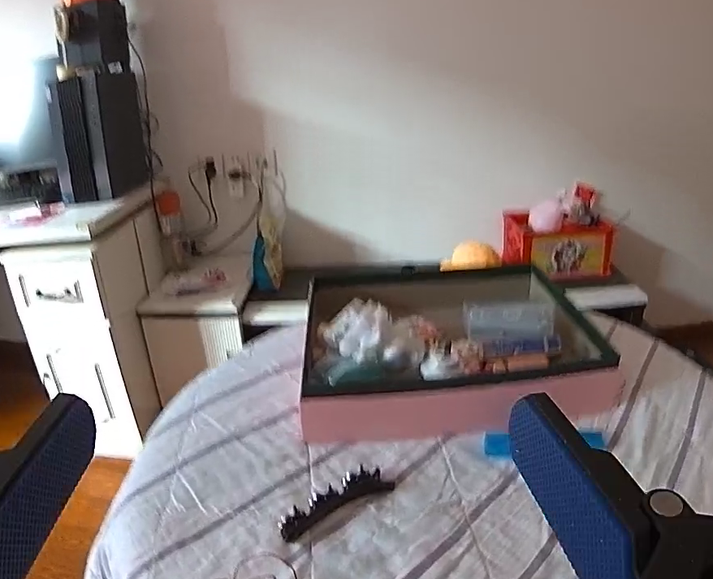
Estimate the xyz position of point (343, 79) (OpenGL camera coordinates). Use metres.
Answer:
(-0.031, 0.632, -1.423)

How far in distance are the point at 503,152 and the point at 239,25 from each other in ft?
3.004

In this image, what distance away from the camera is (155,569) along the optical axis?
0.888 ft

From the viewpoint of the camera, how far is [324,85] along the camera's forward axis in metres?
1.428

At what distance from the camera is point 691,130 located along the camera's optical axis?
1.469 meters

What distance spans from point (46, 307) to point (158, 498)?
3.335ft

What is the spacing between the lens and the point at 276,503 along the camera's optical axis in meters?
0.335

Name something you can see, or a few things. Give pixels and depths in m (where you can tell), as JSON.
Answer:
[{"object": "marker", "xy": [497, 443]}, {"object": "clip", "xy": [336, 500], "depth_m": 0.332}, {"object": "box", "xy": [456, 415], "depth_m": 0.397}]

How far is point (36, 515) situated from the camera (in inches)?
2.88

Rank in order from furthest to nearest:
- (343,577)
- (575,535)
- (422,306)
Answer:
(422,306), (343,577), (575,535)

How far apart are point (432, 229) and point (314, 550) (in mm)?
1382

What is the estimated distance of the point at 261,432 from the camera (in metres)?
0.411

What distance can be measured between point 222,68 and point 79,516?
138.1 centimetres

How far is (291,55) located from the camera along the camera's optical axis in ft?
4.563

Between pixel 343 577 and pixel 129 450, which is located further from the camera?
pixel 129 450

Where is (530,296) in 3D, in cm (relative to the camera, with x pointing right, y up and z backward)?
(22.1, -1.2, -60.8)

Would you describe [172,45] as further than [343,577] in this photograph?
Yes

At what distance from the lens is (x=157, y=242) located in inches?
56.22
